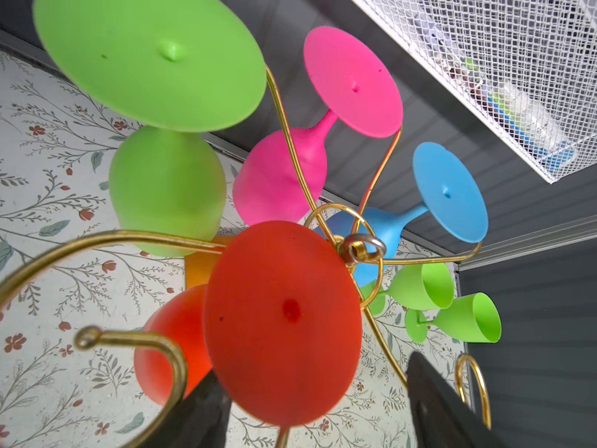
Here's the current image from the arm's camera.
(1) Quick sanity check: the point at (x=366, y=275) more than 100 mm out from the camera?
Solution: Yes
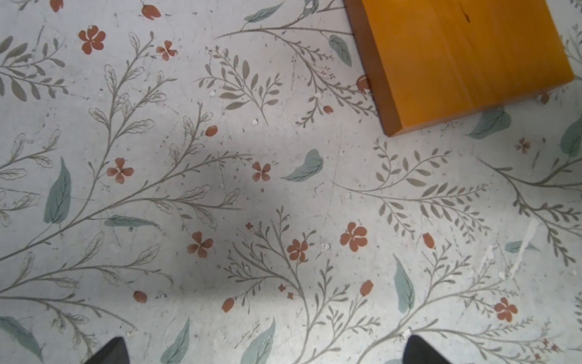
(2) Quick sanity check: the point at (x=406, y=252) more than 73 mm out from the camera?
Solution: Yes
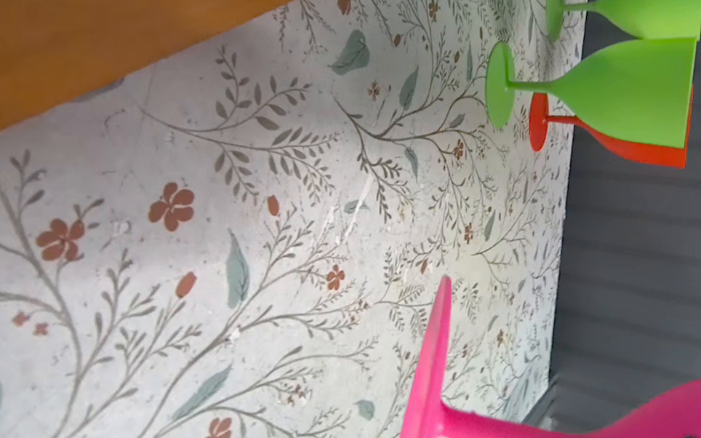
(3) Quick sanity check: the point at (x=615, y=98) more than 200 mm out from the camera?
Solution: Yes
